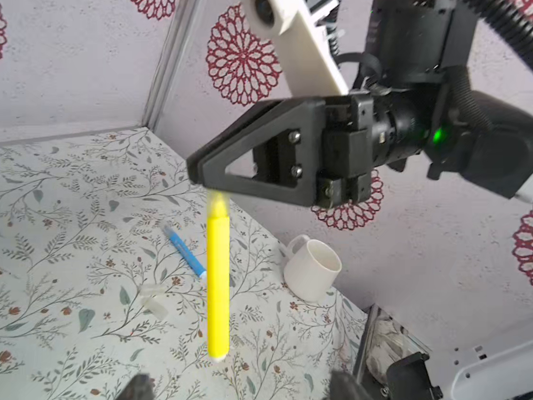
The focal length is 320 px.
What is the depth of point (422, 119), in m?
0.252
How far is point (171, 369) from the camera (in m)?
0.416
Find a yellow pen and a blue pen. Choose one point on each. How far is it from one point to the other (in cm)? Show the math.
Yellow pen: at (219, 219), depth ≈ 19.1 cm
Blue pen: at (177, 242), depth ≈ 57.2 cm
Difference across the image ≈ 12.2 cm
Depth difference = 57.2 - 19.1 = 38.1 cm
Straight-line distance = √(difference across the image² + depth difference²) = √(12.2² + 38.1²) = 40.0 cm
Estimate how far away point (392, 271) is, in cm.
72.7
